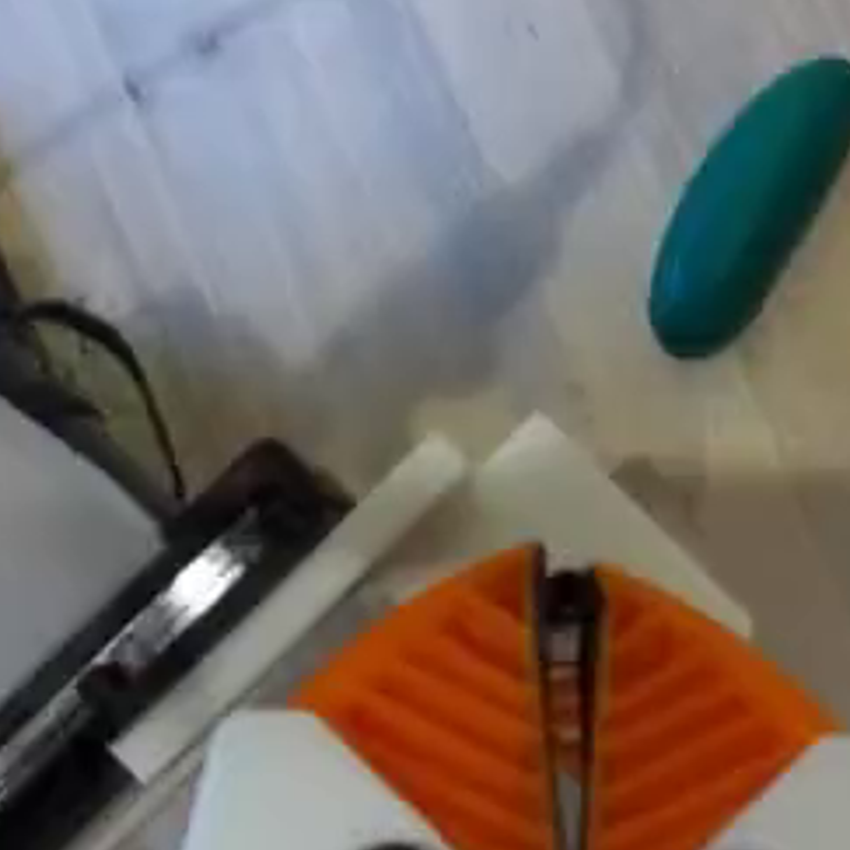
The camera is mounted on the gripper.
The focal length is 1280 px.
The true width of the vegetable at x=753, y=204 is 3.5 centimetres.
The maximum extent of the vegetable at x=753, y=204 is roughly 8.9 centimetres.
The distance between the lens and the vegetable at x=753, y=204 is 34.1 centimetres.
